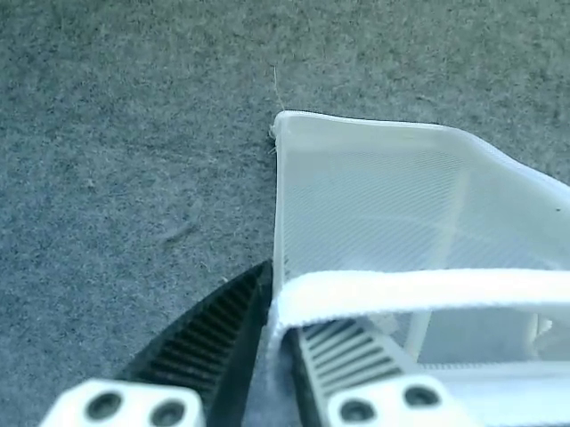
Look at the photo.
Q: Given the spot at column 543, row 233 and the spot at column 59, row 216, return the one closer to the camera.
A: spot at column 543, row 233
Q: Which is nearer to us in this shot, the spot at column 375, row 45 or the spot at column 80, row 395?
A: spot at column 80, row 395
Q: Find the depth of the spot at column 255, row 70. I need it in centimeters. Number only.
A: 29.0
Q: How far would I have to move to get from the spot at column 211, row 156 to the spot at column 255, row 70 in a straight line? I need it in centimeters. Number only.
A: 6.9
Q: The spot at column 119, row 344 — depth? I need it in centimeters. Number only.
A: 29.5
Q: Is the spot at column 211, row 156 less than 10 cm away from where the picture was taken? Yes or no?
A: No
